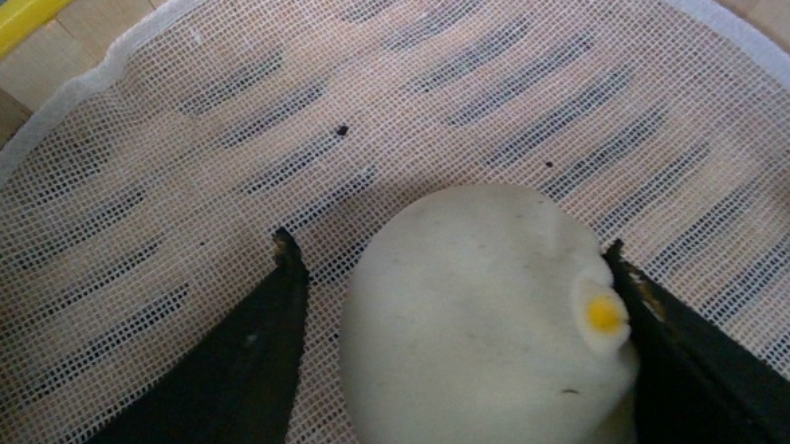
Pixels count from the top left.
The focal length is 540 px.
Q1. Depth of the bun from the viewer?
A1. 2.9 in

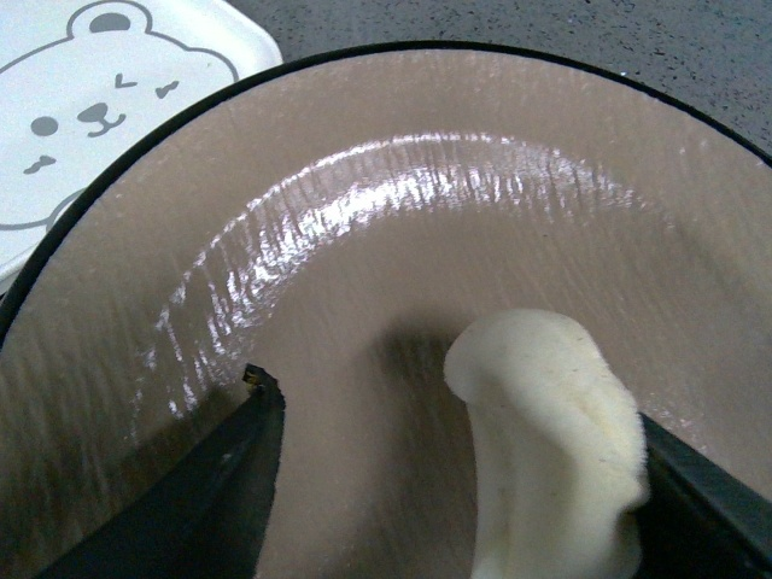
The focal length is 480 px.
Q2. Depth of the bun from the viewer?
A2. 3.0 in

